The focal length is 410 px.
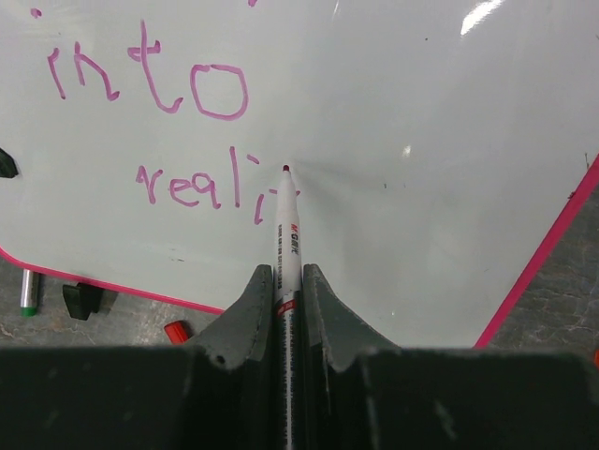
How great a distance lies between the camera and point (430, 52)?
0.155m

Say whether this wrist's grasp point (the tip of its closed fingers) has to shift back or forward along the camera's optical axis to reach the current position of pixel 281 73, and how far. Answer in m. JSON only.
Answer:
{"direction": "forward", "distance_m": 0.022}

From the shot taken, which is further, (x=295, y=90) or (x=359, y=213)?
(x=359, y=213)

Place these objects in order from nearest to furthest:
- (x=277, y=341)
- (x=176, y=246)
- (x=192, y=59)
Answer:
1. (x=277, y=341)
2. (x=192, y=59)
3. (x=176, y=246)

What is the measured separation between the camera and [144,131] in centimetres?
20.2

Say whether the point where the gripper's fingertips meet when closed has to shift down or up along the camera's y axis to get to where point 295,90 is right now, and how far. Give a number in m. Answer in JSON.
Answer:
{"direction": "up", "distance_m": 0.076}

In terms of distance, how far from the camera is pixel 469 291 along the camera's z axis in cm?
22.6

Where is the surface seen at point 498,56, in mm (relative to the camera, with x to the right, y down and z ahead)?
(74, -63, 151)

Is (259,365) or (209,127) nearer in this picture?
(259,365)

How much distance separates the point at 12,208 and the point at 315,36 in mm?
228

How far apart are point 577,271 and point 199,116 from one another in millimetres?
293

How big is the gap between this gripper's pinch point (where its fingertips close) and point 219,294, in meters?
0.137

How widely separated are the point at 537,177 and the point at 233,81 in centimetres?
14.0

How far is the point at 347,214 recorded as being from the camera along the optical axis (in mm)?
210

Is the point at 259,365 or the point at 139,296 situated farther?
the point at 139,296

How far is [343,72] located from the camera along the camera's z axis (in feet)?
0.545

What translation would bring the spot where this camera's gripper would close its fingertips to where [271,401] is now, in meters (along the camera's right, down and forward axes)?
(-0.003, 0.024, -0.055)

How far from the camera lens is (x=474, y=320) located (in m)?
0.240

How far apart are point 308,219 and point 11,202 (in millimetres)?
195

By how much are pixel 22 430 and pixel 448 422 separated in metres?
0.032

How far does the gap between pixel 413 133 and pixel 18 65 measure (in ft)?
0.624

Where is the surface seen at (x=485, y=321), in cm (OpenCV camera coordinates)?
(11.0, 5.7, 23.8)

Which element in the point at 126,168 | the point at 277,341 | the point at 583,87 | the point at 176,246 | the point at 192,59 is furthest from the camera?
the point at 176,246

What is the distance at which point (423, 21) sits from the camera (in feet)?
0.489

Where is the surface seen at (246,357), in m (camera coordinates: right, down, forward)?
(-0.009, 0.023, 0.069)

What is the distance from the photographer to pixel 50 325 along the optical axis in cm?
31.3

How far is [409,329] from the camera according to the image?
257 mm
